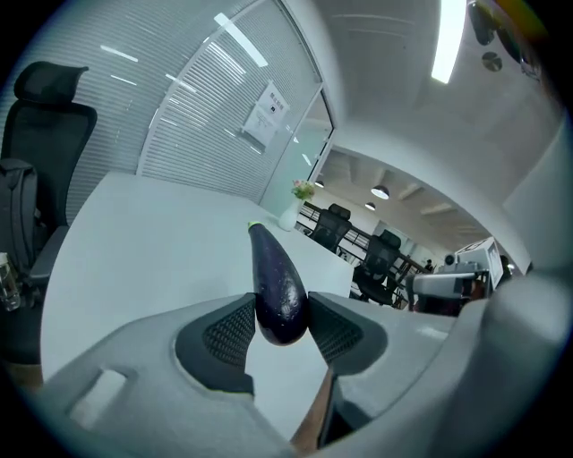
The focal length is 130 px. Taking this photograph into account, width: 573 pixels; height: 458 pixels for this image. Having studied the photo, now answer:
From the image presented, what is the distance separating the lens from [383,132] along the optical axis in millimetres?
1735

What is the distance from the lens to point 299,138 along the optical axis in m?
1.457

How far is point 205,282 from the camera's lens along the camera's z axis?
8.73 inches

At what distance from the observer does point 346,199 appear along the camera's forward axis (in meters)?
4.316

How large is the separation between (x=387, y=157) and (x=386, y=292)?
2026mm

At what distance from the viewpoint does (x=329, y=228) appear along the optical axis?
2.028m

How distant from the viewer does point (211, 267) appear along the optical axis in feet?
0.864

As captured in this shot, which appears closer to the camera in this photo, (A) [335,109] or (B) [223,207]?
(B) [223,207]

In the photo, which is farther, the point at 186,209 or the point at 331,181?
the point at 331,181

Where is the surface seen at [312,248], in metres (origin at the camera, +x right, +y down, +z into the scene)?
(0.146, 0.114, 0.729)

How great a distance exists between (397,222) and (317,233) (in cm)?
366.6

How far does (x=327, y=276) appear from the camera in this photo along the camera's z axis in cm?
47.4

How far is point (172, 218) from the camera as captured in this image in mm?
343

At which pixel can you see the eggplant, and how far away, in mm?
(276,282), 98 mm

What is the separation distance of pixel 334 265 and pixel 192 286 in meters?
0.593

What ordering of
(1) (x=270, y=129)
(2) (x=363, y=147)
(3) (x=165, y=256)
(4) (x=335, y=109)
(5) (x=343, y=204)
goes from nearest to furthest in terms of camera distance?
(3) (x=165, y=256) → (1) (x=270, y=129) → (4) (x=335, y=109) → (2) (x=363, y=147) → (5) (x=343, y=204)

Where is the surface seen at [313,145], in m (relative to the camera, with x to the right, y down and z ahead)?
(0.428, -1.244, 1.833)

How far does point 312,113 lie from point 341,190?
3394 millimetres
